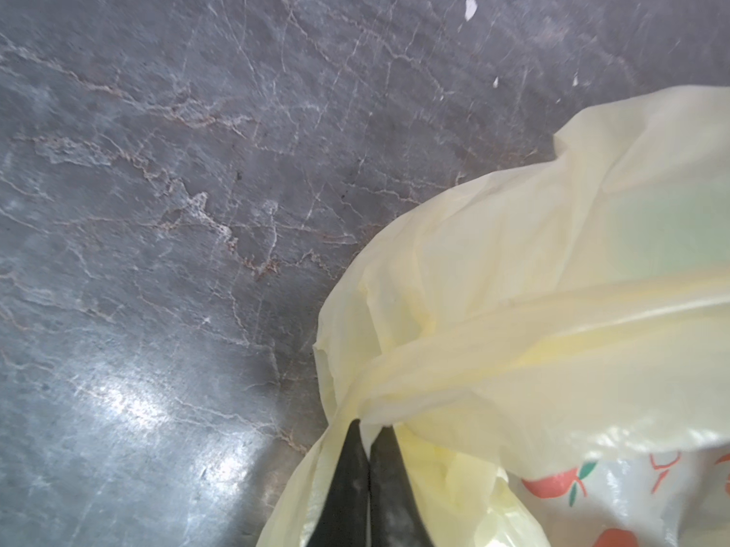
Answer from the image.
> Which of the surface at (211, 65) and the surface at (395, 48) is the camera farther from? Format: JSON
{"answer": "surface at (395, 48)"}
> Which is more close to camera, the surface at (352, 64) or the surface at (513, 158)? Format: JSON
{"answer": "surface at (352, 64)"}
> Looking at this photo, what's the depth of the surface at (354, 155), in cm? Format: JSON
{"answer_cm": 13.7}
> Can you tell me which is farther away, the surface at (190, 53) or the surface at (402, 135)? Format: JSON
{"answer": "surface at (402, 135)"}
